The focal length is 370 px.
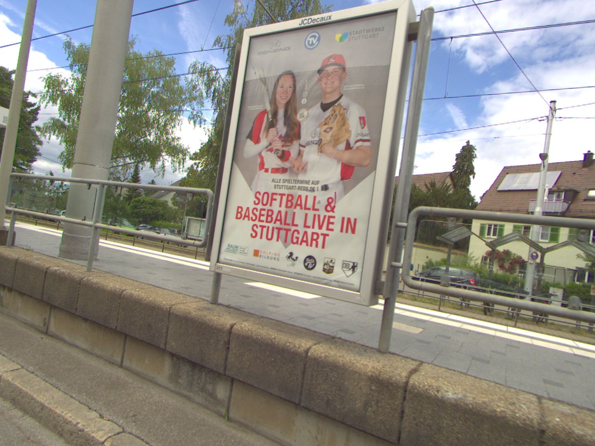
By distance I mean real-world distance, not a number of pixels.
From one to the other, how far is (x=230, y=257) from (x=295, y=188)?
721 millimetres

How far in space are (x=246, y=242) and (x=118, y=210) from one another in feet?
77.5

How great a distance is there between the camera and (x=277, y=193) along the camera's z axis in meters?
2.65

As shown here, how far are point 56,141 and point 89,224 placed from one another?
87.8ft

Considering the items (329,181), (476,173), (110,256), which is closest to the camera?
(329,181)

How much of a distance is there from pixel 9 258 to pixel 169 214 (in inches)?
1834

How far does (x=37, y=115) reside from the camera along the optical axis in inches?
2097

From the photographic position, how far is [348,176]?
2387 millimetres

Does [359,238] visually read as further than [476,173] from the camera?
No

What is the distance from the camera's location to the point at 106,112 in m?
4.45

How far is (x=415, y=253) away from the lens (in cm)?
220

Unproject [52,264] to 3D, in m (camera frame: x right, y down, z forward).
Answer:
(-2.60, 0.42, 3.88)

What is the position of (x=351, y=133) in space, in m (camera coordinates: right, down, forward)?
(0.35, -0.56, 2.41)

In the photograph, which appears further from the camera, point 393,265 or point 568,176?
point 568,176

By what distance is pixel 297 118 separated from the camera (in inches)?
103

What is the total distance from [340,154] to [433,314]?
906 centimetres

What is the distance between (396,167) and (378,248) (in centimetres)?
49

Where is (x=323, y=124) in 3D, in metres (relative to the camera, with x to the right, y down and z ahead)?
(0.18, -0.64, 2.51)

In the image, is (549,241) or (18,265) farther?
(549,241)

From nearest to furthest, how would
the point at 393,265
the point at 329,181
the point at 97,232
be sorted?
the point at 393,265, the point at 329,181, the point at 97,232

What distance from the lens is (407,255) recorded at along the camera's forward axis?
86.6 inches

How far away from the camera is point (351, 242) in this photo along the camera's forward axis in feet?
7.75

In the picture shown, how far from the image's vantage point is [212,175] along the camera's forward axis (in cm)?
1821
